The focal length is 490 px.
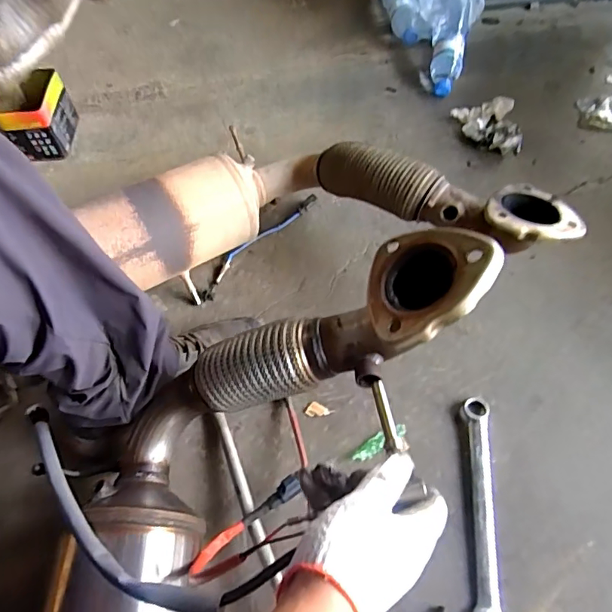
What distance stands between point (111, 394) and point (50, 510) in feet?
0.69

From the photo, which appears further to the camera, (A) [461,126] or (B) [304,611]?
(A) [461,126]

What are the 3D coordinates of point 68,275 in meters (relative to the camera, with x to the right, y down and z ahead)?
(-0.215, -0.028, 0.437)

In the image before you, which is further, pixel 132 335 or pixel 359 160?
pixel 359 160

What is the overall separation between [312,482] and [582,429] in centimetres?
43.8

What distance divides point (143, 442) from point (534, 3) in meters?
1.23

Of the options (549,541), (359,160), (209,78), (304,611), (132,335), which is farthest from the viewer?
(209,78)

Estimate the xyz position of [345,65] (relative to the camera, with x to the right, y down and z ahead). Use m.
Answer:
(0.080, -0.507, 1.025)

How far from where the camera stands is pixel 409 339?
383 mm

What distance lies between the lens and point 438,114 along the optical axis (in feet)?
3.09

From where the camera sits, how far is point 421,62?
1047 millimetres

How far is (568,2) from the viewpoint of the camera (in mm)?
1125

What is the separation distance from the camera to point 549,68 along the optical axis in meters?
1.01

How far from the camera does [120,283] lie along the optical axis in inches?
18.17

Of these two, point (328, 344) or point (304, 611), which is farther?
point (328, 344)

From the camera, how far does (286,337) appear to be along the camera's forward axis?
483 mm

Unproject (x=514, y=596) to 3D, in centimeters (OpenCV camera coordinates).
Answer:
(23.0, 32.2, 55.8)

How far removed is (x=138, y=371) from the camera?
21.48 inches

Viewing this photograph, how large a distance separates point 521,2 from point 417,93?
1.244ft

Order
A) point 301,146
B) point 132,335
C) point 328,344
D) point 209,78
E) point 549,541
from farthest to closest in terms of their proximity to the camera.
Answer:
1. point 209,78
2. point 301,146
3. point 549,541
4. point 132,335
5. point 328,344

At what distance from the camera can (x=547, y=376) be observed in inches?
27.40

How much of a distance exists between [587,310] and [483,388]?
0.704 feet

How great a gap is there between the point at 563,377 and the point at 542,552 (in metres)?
0.23
